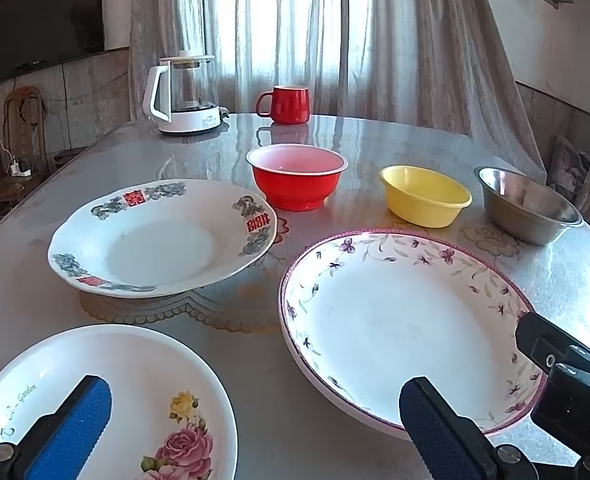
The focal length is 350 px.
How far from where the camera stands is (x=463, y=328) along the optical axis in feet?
0.77

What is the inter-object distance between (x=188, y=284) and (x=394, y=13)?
188.2cm

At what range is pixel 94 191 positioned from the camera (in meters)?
0.42

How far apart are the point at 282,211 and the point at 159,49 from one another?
1719 millimetres

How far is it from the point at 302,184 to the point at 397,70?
64.54 inches

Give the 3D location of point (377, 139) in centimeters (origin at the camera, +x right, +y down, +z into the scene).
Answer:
(17.9, -21.5, 70.7)

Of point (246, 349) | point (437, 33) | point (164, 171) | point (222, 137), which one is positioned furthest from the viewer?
point (437, 33)

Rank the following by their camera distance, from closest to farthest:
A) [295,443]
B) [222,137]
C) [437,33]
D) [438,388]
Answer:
[295,443] < [438,388] < [222,137] < [437,33]

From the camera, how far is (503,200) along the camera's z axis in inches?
14.34

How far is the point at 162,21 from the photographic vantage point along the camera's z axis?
4.910ft

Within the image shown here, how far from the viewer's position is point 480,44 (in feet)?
4.93

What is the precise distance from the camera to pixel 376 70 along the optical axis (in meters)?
1.70

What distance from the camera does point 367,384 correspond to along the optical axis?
0.621 feet

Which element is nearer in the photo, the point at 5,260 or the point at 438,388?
the point at 438,388

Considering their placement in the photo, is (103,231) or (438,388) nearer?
(438,388)

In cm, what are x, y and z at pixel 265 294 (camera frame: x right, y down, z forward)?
(-2.2, 4.2, 26.2)

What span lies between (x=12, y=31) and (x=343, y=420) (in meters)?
2.51

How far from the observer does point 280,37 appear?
63.23 inches

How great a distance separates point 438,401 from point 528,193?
18.55 inches

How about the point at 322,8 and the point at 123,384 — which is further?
the point at 322,8

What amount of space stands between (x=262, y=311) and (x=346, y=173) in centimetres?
31.7

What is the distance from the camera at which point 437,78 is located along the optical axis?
1591 mm

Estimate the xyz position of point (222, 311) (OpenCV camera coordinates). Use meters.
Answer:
(-0.052, 0.051, 0.242)
